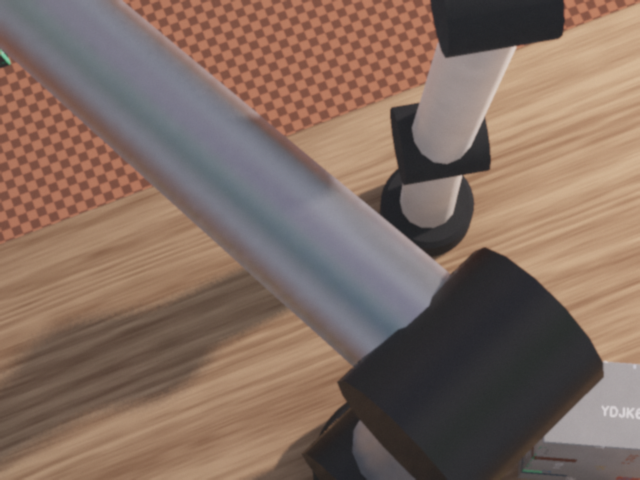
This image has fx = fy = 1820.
Judge whether the spot at (595, 355) lies more than 65 cm away from the camera. Return JSON.
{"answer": true}
For this image, determine the depth of the spot at (26, 85). [centimeters] Return JSON.
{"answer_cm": 252}
In this picture, how far from the camera is the spot at (542, 401), in centimeters? Return JSON.
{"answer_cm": 92}
Check whether the spot at (190, 313) lies at a greater depth than the spot at (351, 402). Return JSON.
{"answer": true}
How much distance separates the camera from the spot at (245, 444), in centimeters? Return JSON.
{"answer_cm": 143}
